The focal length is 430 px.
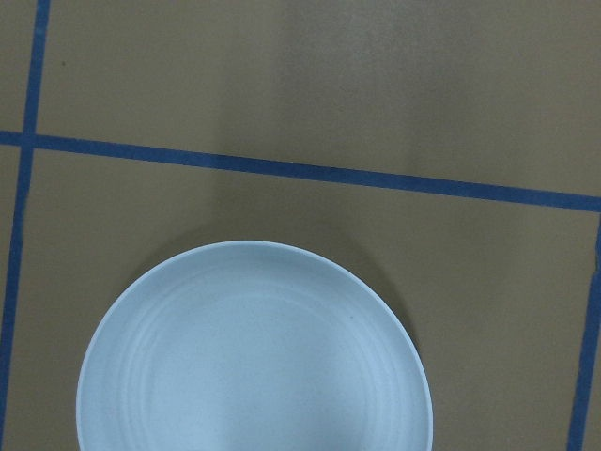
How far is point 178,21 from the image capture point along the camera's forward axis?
299mm

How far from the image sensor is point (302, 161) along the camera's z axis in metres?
0.297

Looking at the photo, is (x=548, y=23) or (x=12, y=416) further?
(x=12, y=416)

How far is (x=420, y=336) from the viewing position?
0.296 meters

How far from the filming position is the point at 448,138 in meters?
0.289

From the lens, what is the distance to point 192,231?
30.4cm

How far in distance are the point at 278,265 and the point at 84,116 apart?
0.173 meters

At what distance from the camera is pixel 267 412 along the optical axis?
0.982 ft

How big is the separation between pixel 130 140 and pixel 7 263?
127mm

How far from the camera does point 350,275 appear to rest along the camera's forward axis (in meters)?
0.270

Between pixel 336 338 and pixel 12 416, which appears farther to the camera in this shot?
pixel 12 416

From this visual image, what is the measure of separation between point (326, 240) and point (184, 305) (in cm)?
10.6

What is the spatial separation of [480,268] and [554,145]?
0.308 ft

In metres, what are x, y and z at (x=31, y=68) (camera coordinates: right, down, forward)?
(-0.192, -0.111, 0.307)

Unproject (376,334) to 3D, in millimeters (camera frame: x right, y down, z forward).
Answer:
(48, 71, 282)

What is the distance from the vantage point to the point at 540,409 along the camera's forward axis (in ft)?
0.952

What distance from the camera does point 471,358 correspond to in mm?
293

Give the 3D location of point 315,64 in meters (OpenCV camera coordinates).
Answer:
(0.010, -0.108, 0.294)

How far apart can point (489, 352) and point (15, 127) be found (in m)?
0.366

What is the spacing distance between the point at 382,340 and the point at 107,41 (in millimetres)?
277
